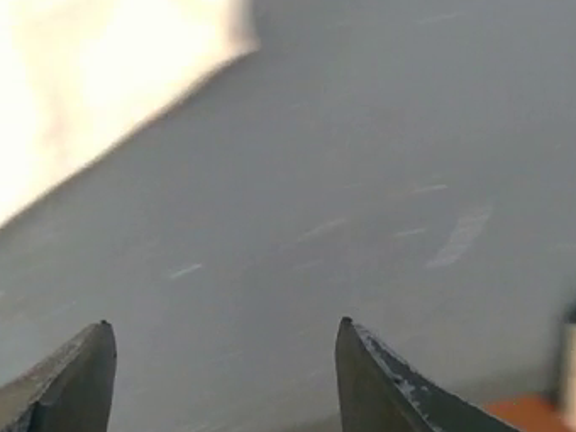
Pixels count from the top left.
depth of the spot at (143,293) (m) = 0.26
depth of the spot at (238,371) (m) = 0.29
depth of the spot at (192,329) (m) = 0.28
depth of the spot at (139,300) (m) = 0.26
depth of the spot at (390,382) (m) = 0.11
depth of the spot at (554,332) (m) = 0.37
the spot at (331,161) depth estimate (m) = 0.28
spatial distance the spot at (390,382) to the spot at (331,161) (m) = 0.18
